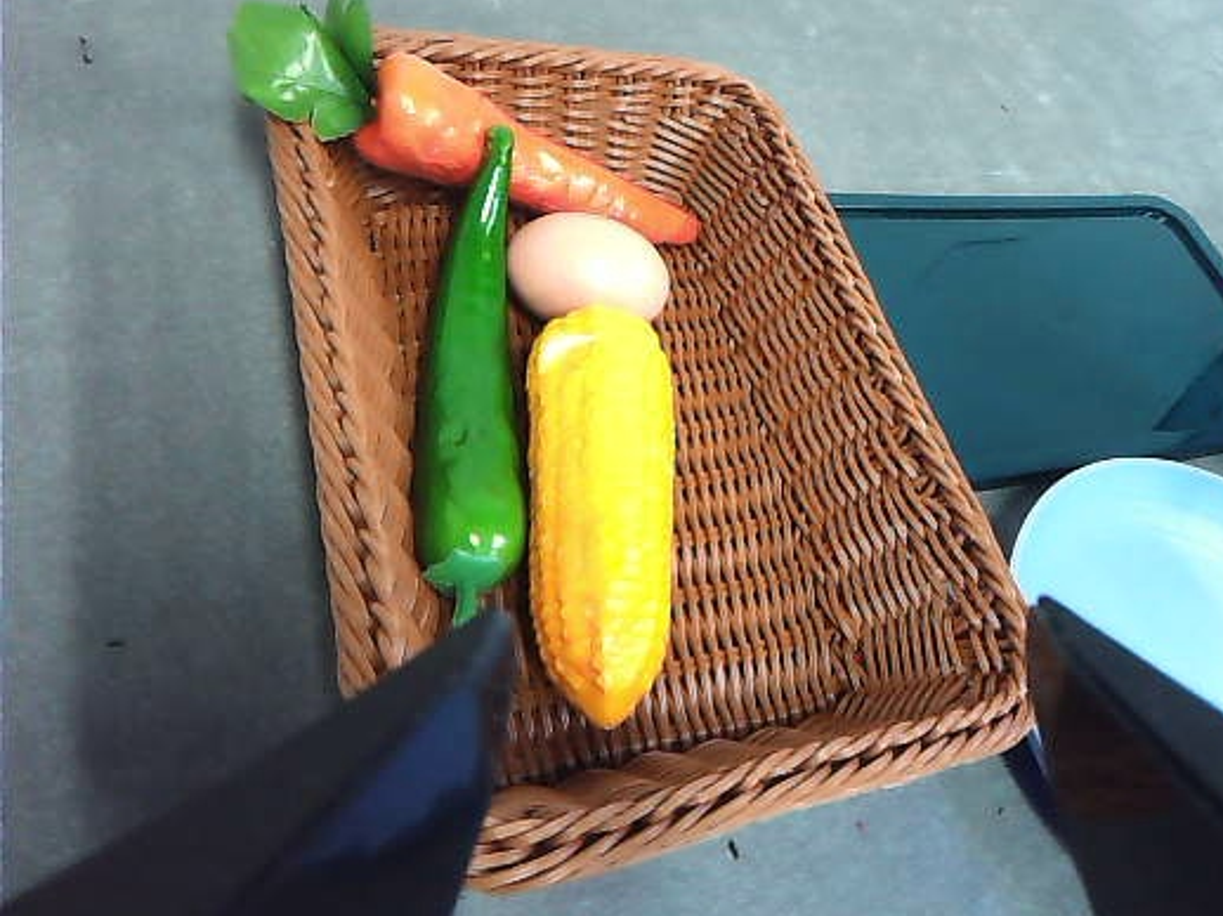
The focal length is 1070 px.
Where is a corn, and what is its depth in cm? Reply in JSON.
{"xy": [596, 501], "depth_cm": 31.8}
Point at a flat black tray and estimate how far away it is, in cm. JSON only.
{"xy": [1063, 329], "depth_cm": 53.8}
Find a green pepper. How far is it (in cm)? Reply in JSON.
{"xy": [468, 400], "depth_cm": 34.2}
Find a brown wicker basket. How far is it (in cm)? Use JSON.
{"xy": [921, 669], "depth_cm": 34.7}
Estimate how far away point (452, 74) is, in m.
0.408
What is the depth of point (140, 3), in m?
0.454
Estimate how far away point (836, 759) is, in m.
0.286
